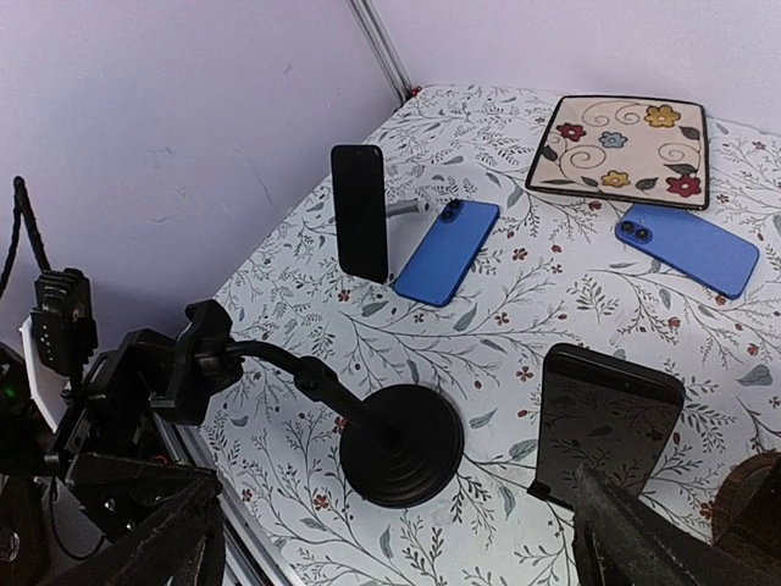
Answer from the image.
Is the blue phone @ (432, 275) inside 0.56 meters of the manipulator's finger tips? yes
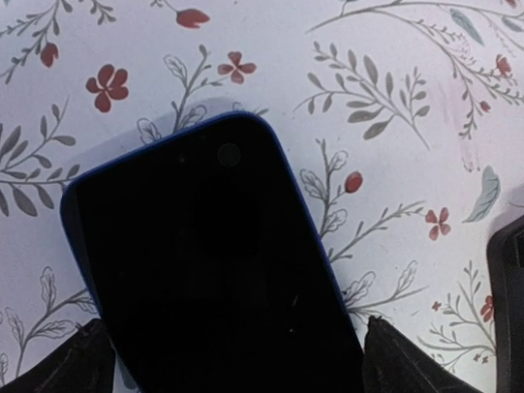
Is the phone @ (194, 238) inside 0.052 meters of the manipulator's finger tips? yes
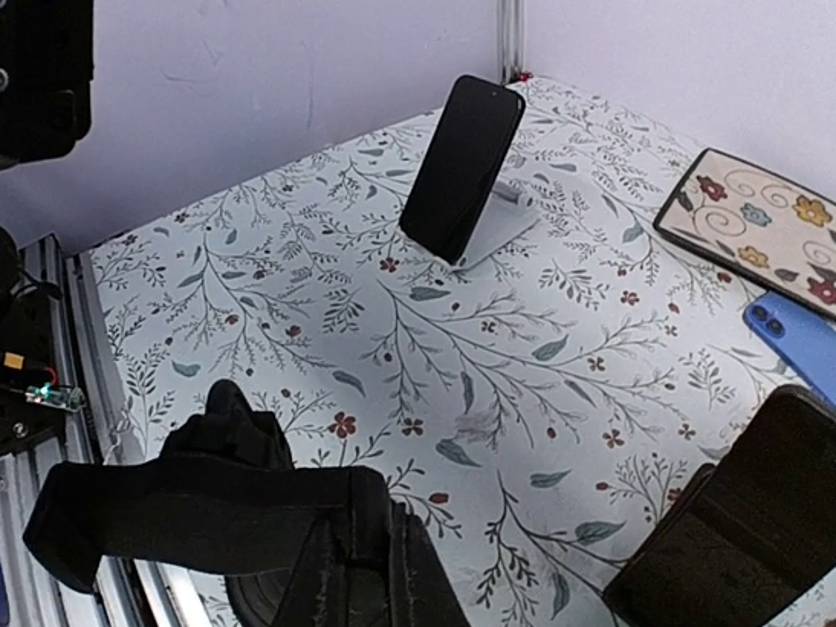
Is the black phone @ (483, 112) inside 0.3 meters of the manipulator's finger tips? no
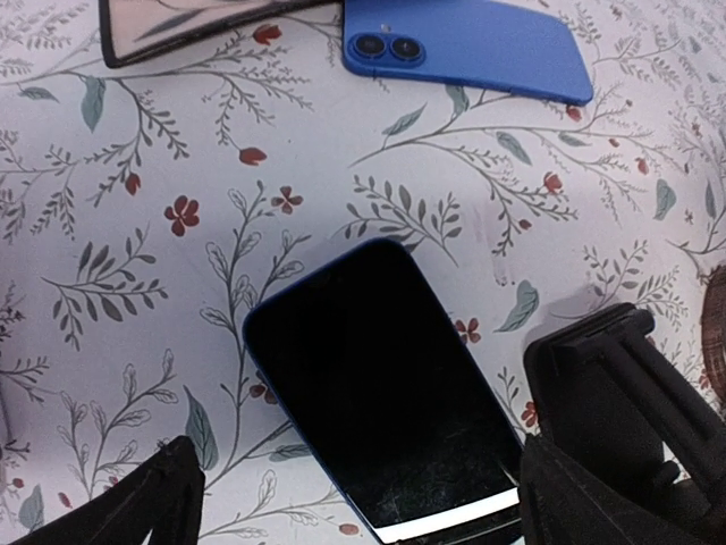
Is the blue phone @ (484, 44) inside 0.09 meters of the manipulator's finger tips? no
